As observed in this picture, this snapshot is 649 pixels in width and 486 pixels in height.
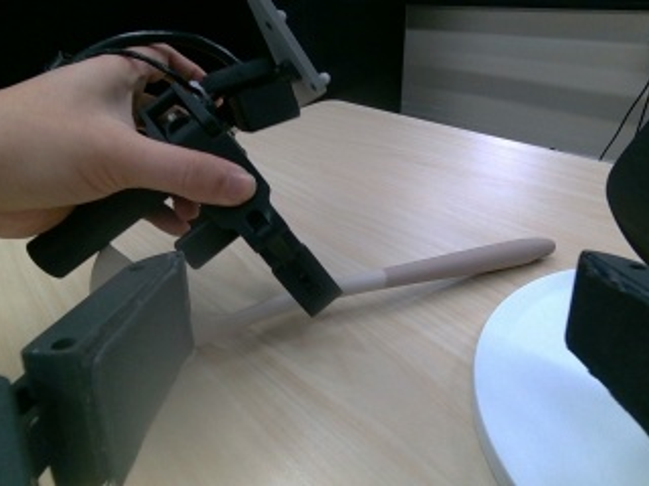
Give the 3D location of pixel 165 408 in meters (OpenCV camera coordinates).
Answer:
(-0.082, 0.085, 0.229)

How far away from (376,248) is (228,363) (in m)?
0.140

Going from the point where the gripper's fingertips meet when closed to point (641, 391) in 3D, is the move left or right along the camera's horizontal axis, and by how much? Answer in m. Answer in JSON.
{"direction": "right", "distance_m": 0.045}

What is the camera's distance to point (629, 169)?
0.544 feet

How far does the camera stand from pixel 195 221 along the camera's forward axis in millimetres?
229

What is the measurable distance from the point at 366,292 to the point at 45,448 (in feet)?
0.780

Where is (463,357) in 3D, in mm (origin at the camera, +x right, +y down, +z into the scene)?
(76, 63, 238)

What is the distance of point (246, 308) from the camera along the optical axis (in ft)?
0.894

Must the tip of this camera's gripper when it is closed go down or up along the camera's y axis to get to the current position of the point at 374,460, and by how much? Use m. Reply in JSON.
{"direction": "down", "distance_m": 0.089}

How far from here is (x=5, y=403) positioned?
5.6 cm

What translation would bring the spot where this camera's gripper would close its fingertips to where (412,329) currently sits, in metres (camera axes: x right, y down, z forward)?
(0.040, 0.043, 0.148)

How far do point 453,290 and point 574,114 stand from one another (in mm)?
1281

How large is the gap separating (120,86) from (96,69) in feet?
0.036

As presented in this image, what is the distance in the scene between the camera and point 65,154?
0.566 feet

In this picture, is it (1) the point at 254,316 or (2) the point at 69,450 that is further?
(1) the point at 254,316

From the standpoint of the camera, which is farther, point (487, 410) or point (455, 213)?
point (455, 213)

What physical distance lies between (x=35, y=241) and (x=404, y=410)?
19.6 cm

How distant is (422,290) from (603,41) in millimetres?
1260

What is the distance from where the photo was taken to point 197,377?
0.801ft

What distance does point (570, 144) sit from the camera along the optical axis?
134.0cm

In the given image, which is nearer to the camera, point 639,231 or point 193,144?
point 639,231

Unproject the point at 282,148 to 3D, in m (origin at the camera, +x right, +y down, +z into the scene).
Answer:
(-0.048, -0.111, 0.520)

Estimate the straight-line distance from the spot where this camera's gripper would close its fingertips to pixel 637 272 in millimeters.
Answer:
56

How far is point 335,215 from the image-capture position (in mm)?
379

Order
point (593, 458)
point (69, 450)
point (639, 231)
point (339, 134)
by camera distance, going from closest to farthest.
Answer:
point (69, 450) → point (639, 231) → point (593, 458) → point (339, 134)

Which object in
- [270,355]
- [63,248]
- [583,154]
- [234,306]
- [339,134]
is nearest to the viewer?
[63,248]

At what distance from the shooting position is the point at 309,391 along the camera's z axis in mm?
230
